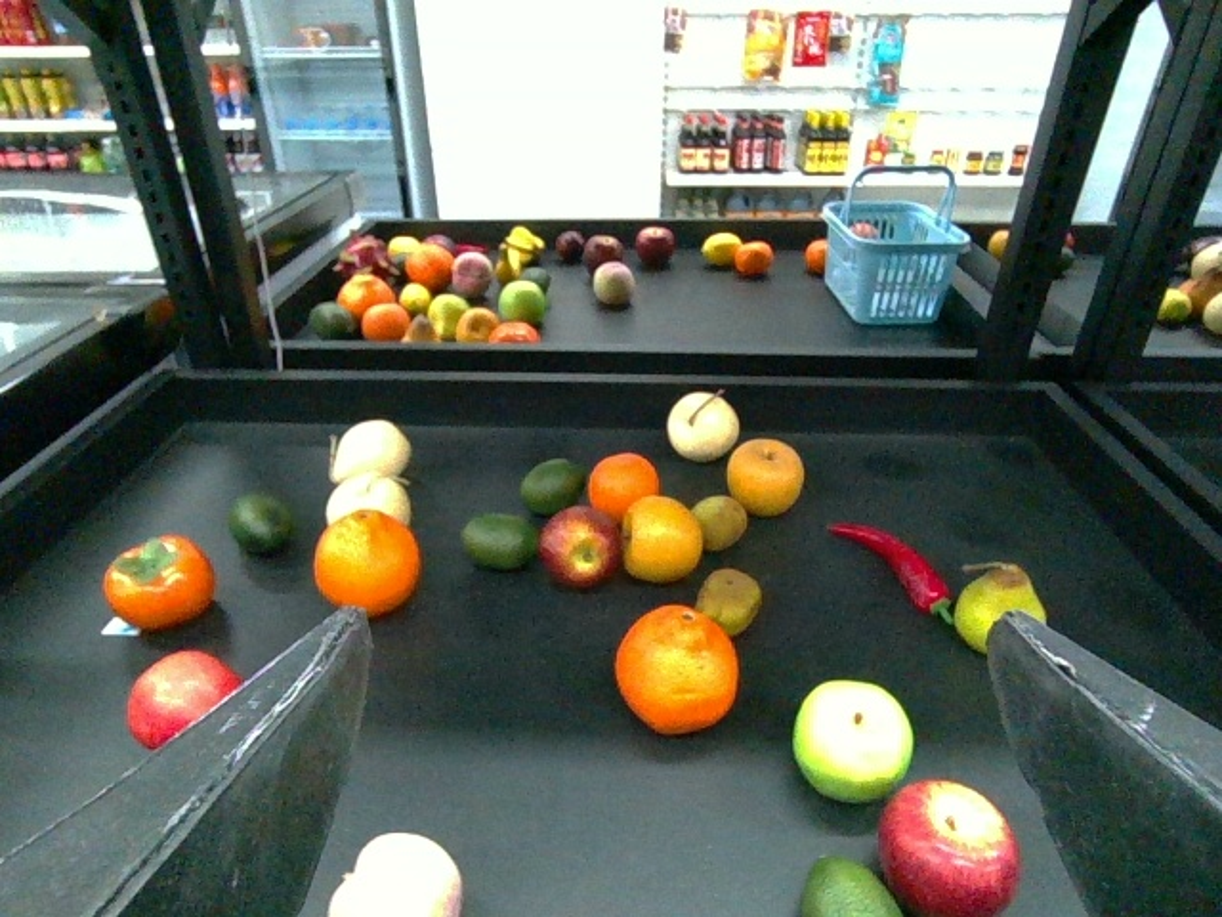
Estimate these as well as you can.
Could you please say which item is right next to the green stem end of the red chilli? A yellow-green pear
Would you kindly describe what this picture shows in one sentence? Two gripper fingers reach over a black display surface scattered with various fruits and a chilli, with more produce, a shopping basket and stocked shelves in the background.
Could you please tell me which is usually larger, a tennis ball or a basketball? A basketball
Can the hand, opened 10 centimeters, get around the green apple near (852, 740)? yes
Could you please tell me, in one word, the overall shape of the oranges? Round
